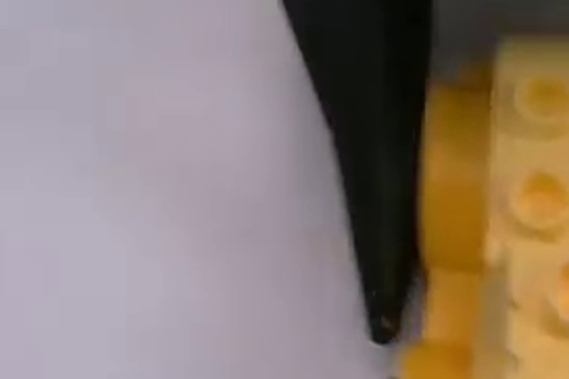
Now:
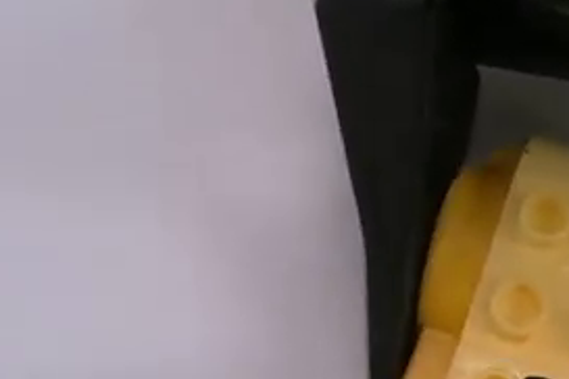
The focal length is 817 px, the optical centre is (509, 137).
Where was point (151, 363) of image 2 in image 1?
[143, 322]
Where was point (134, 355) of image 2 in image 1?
[124, 316]
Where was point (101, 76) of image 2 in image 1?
[52, 43]
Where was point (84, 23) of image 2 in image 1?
out of view
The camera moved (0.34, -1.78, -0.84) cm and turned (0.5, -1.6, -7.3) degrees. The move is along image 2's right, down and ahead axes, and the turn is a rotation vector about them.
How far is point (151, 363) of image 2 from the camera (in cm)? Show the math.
In image 1: (143, 322)
Lens distortion: small
With the camera's turn undone = (143, 322) rotated by (-0.5, 1.6, 7.3) degrees = (149, 281)
Disparity in y = 281 - 363 = -82 px
Pixels from centre = 281 - 137 = 144 px
Depth = (focal length · move down - pixels from centre · move ahead) / disparity = (817 · (-1.78) - 144 · (-0.84)) / (-82) = (-1454.26 - (-120.96)) / (-82) = -1333.3 / (-82) = 16.3 cm
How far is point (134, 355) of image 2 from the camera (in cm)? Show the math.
In image 1: (124, 316)
Lens distortion: small
With the camera's turn undone = (124, 316) rotated by (-0.5, 1.6, 7.3) degrees = (131, 273)
Disparity in y = 273 - 355 = -82 px
Pixels from centre = 273 - 137 = 136 px
Depth = (focal length · move down - pixels from centre · move ahead) / disparity = (817 · (-1.78) - 136 · (-0.84)) / (-82) = (-1454.26 - (-114.24)) / (-82) = -1340.02 / (-82) = 16.3 cm
